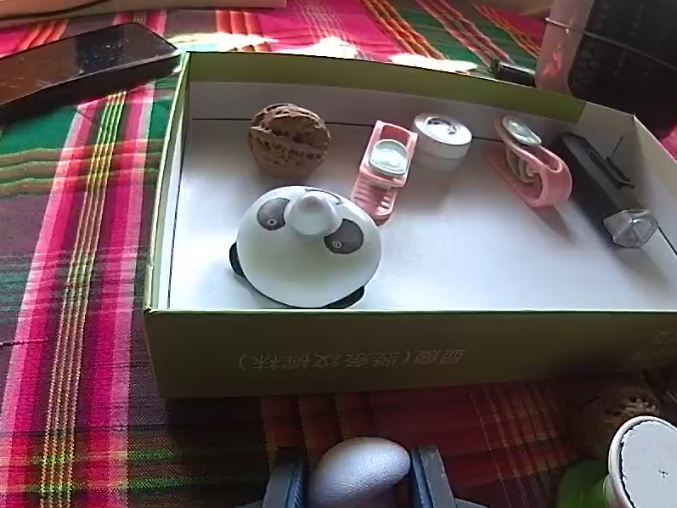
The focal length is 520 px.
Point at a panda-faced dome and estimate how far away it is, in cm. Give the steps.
Pixel: (308, 248)
Edges: (240, 222), (373, 276)
Size in the image = √((373 - 240)² + (276 - 222)²) = 144 px
Real size ≈ 4.5 cm
Depth = focal length × real size / size in the image = 520 × 4.5 / 144 = 16.2 cm
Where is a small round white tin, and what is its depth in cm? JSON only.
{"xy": [443, 138], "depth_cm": 20.9}
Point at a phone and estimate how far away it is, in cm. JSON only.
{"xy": [33, 79], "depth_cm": 20.8}
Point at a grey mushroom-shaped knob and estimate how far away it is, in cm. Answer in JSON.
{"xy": [358, 476], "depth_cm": 10.7}
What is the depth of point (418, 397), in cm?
15.1
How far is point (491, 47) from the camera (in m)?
0.380
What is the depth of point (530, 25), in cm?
47.2
